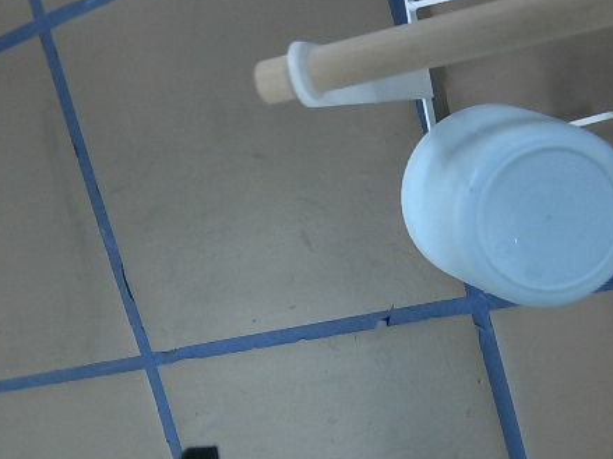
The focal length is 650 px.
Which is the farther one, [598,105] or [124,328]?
[124,328]

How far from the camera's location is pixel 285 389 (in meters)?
0.428

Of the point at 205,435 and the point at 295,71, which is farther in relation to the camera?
the point at 205,435

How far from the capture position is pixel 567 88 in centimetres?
32.2

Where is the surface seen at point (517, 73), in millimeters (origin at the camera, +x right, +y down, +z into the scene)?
(110, -82, 331)

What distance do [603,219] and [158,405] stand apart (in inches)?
14.44

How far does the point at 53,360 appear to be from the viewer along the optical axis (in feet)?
1.661

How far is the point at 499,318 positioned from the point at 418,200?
146 mm

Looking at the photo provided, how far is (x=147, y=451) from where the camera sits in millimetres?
487

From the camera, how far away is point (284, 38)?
38.1 centimetres

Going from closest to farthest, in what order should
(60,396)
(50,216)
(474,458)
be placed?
(474,458), (50,216), (60,396)

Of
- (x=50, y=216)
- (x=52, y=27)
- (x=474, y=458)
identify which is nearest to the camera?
(x=474, y=458)

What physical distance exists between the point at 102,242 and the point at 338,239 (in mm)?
176

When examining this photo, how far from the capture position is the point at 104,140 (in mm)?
448

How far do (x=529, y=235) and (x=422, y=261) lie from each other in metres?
0.180

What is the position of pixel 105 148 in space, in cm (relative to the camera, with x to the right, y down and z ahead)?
(-13.4, -5.4, 44.8)

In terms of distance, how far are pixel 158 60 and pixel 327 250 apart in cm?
16.1

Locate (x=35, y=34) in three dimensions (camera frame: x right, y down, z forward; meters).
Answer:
(-0.181, -0.131, 0.452)

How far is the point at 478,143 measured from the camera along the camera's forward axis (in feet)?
0.672

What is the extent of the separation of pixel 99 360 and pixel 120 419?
4.6cm

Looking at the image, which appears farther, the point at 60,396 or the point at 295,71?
the point at 60,396

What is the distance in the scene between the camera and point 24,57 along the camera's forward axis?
1.512 ft

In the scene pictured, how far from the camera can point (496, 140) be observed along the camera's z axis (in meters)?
0.197
